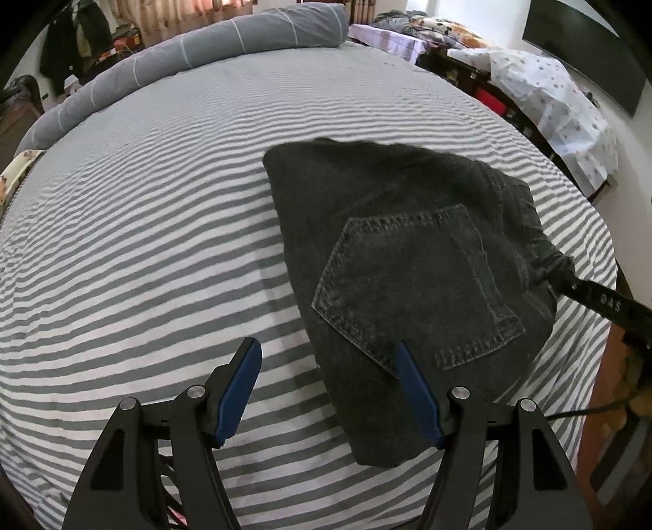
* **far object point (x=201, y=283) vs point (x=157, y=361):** Point (x=201, y=283).
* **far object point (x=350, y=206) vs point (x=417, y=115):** Point (x=417, y=115).
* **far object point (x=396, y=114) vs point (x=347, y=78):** Point (x=347, y=78).
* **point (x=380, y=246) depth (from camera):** 14.6 centimetres.
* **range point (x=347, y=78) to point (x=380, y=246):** 47.7 centimetres.
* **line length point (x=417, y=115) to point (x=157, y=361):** 45.6 centimetres.
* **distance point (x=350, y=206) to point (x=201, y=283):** 11.9 centimetres.
